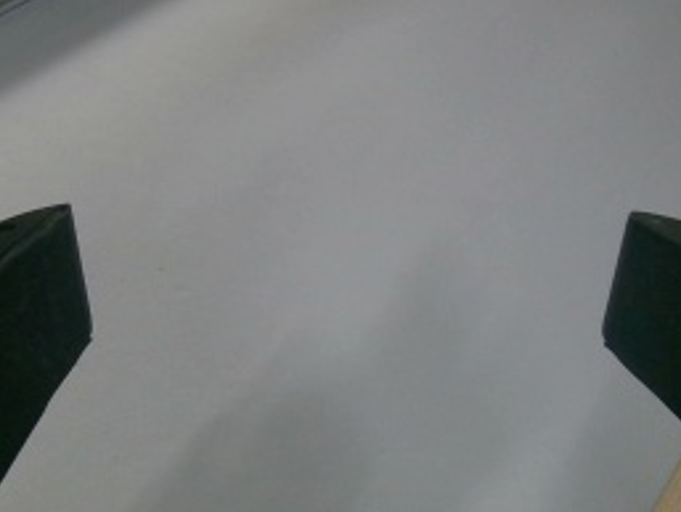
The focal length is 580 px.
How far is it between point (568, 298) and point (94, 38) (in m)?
0.189

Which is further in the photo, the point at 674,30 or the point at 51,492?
the point at 674,30

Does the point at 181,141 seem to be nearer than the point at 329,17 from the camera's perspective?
Yes

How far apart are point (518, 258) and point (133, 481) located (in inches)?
4.68

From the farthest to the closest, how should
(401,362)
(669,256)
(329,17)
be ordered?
(329,17) > (401,362) > (669,256)

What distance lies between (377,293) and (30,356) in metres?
0.097

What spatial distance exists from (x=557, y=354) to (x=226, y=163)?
0.369 feet

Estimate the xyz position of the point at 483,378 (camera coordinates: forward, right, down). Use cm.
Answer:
(15.0, 3.6, 3.1)

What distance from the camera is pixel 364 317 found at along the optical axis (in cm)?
15.7

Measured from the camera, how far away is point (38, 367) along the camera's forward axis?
84 millimetres

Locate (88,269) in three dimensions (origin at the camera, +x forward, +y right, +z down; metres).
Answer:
(0.159, -0.072, 0.004)

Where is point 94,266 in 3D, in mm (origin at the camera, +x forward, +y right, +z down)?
(160, -70, 3)

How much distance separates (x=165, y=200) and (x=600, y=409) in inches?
5.25

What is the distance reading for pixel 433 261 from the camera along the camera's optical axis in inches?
6.63

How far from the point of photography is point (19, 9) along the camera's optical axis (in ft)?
0.714

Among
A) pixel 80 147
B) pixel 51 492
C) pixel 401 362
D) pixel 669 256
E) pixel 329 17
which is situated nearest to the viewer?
pixel 669 256

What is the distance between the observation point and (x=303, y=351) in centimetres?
15.1

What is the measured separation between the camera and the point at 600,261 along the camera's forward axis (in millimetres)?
172

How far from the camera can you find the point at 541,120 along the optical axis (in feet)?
0.663

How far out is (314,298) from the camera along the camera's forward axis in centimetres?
15.9

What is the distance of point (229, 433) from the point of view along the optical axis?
0.138 m

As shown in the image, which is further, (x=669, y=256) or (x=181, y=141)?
(x=181, y=141)

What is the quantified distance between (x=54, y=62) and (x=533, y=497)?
0.208 m
